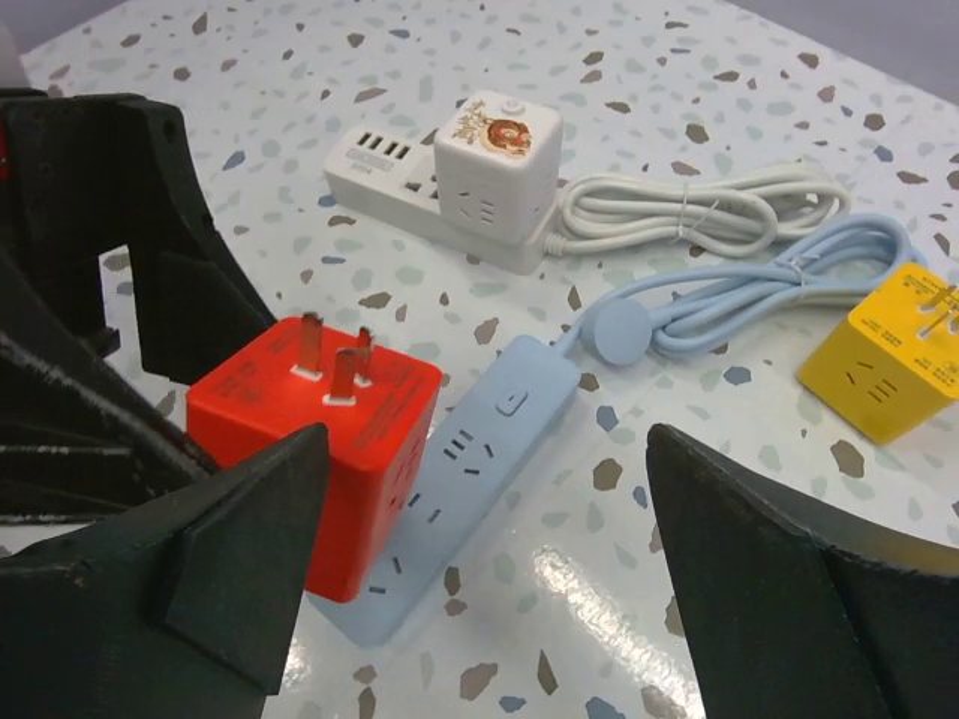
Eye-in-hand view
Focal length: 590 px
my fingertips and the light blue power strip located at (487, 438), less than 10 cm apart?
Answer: no
